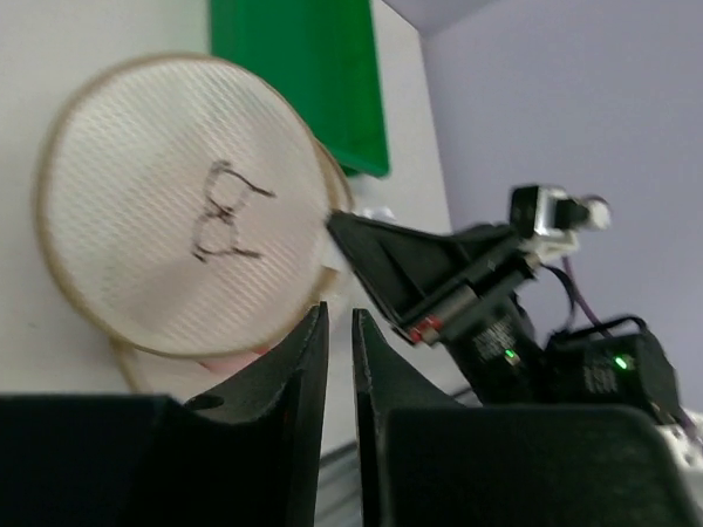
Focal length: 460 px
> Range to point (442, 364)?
~732 millimeters
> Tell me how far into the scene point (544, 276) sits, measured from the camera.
~804 millimeters
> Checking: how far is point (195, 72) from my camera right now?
~243 millimeters
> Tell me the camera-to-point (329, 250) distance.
~291 millimeters
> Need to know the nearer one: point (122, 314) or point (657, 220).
Point (122, 314)
